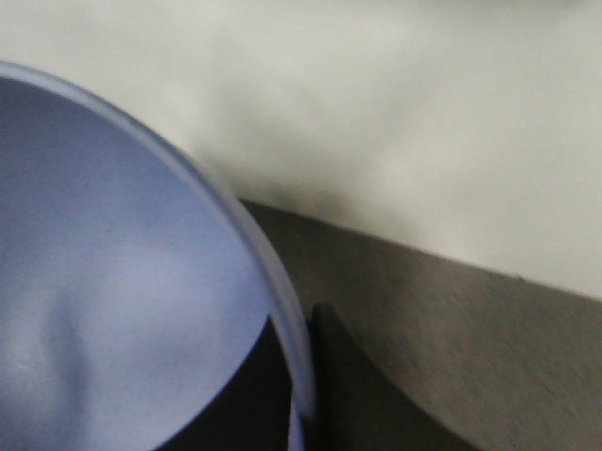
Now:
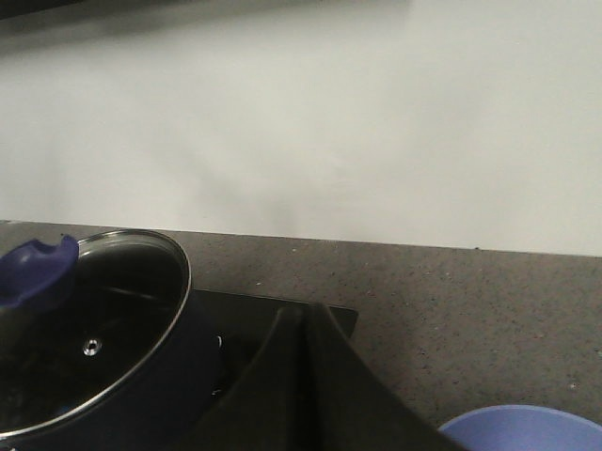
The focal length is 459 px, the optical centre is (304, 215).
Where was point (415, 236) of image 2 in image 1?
[444, 243]
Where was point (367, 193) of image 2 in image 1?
[400, 190]
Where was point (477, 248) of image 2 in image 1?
[518, 276]
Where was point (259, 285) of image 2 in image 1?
hidden
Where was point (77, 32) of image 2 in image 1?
out of view
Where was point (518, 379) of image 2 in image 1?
out of view
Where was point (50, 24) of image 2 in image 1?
out of view
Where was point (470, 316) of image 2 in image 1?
[501, 374]
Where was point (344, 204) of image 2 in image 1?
[367, 195]
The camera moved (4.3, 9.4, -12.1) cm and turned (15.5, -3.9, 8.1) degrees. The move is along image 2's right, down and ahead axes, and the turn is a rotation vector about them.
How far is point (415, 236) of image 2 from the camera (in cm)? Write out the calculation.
Match in image 1: (444, 243)
Lens distortion: small
Corrected for the turn = (444, 243) rotated by (-15.5, 3.9, -8.1) degrees = (499, 350)
Disparity in y = 350 - 236 = 114 px
Pixels from centre = 350 - 215 = 135 px
Depth = (focal length · move down - pixels from centre · move ahead) / disparity = (459 · 9.4 - 135 · (-12.1)) / 114 = (4314.6 - (-1633.5)) / 114 = 5948.1 / 114 = 52.2 cm
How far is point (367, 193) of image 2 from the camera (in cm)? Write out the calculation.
Match in image 1: (400, 190)
Lens distortion: small
Corrected for the turn = (400, 190) rotated by (-15.5, 3.9, -8.1) degrees = (440, 300)
Disparity in y = 300 - 193 = 107 px
Pixels from centre = 300 - 215 = 85 px
Depth = (focal length · move down - pixels from centre · move ahead) / disparity = (459 · 9.4 - 85 · (-12.1)) / 107 = (4314.6 - (-1028.5)) / 107 = 5343.1 / 107 = 49.9 cm
